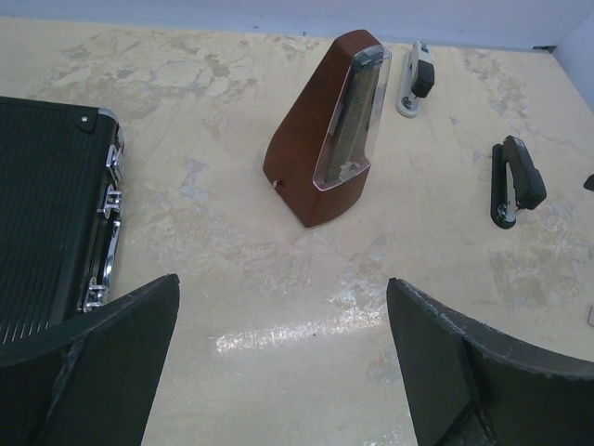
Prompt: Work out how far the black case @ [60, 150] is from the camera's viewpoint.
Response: 34 cm

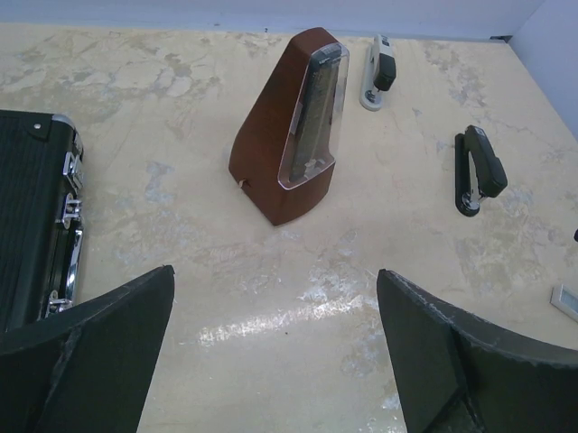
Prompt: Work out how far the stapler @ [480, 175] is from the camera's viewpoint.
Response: 48 cm

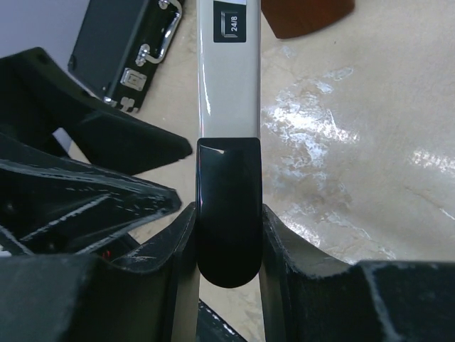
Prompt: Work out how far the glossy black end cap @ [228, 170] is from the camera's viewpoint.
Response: 11 cm

